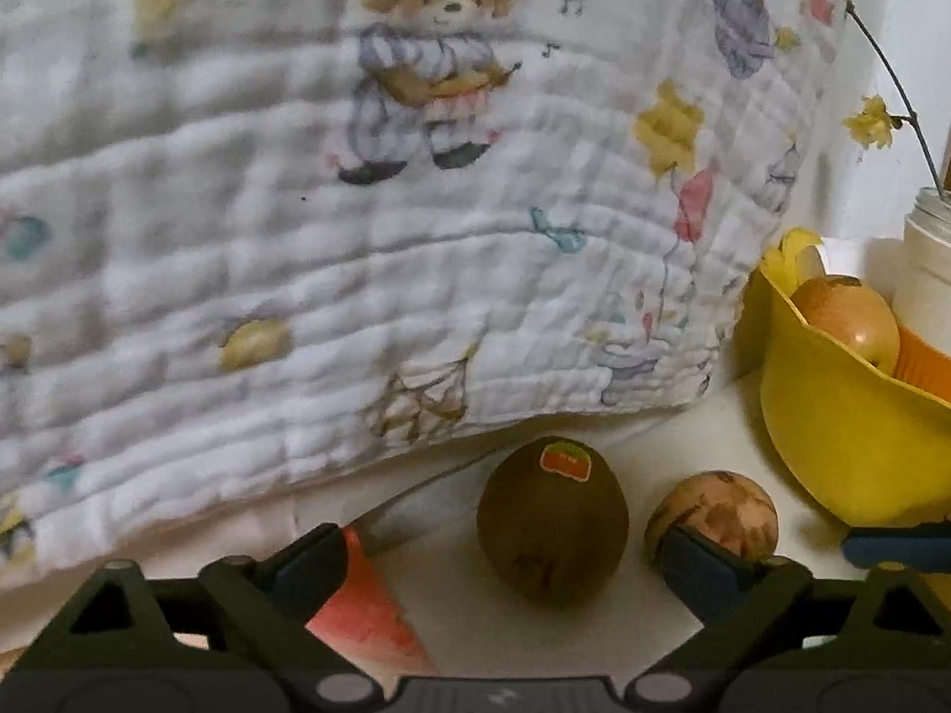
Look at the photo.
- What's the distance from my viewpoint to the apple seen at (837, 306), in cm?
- Approximately 20.4 cm.
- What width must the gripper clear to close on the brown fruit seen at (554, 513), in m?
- Approximately 0.057 m.
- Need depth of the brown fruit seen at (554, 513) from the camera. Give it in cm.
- Approximately 17.6 cm.
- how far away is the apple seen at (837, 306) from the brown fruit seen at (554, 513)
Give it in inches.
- Approximately 6.1 in.
